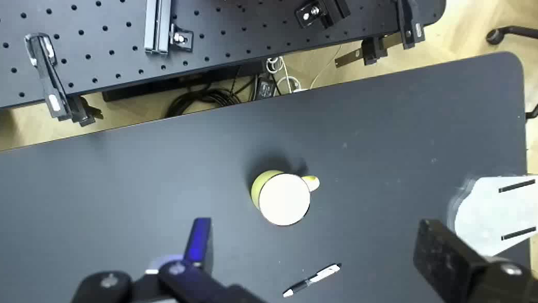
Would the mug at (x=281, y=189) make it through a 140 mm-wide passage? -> Yes.
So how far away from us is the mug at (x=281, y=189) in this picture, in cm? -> Somewhere near 65.8 cm.
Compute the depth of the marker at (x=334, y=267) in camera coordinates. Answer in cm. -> The camera is 79.9 cm from the marker at (x=334, y=267).
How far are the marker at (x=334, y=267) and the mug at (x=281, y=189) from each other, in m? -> Roughly 0.249 m in a straight line.
